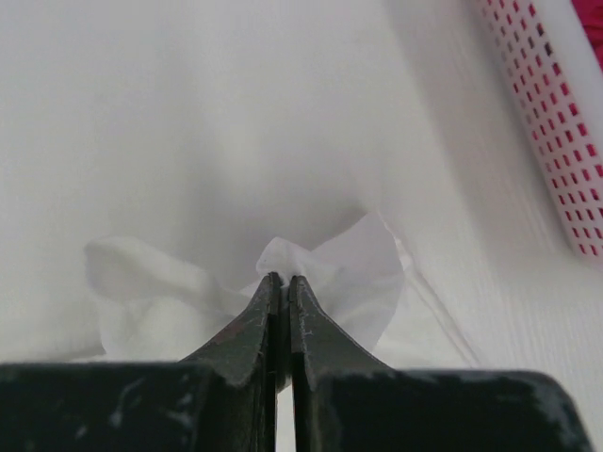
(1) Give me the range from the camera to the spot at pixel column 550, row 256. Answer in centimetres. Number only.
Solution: 26.1
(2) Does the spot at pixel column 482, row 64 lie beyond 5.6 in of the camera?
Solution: yes
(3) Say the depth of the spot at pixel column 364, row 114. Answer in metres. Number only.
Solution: 0.268
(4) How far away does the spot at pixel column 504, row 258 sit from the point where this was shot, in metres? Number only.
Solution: 0.261
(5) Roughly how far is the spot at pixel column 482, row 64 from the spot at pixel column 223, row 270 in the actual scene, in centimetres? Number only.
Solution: 21.9
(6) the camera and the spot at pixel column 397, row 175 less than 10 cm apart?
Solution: no
